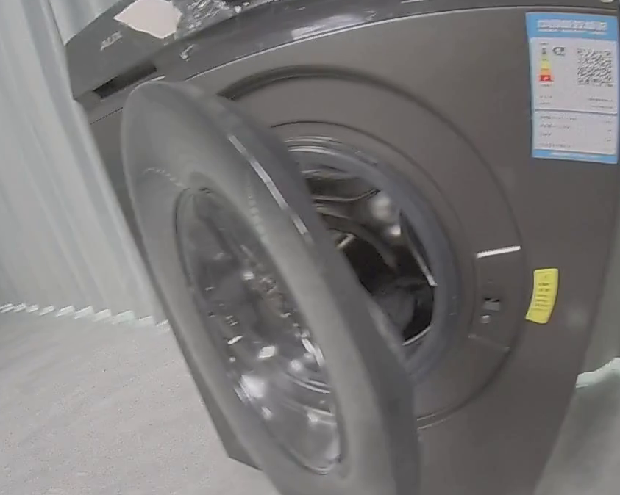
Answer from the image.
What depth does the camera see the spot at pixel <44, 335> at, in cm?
about 164.0 centimetres

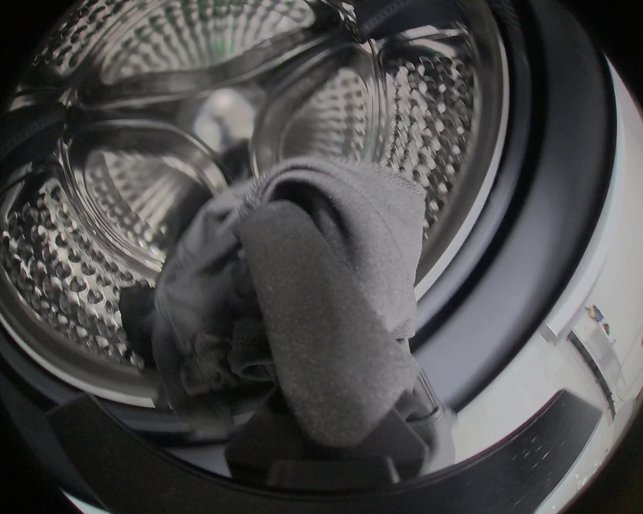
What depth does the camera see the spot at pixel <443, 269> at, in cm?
about 10.5 centimetres

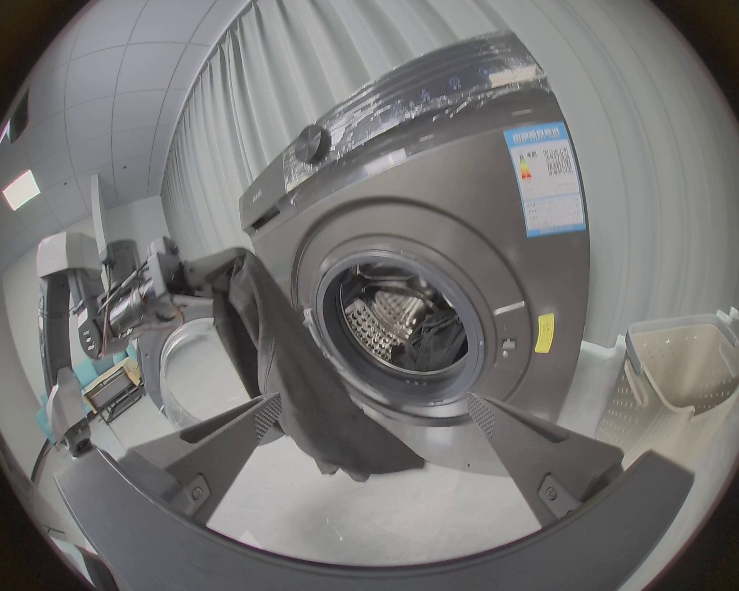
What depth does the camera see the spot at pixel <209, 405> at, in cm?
about 102.7 centimetres

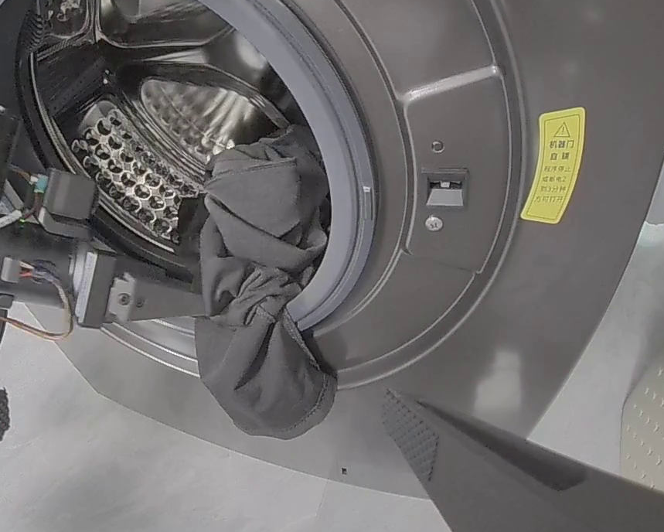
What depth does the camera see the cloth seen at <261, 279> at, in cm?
about 28.9 centimetres

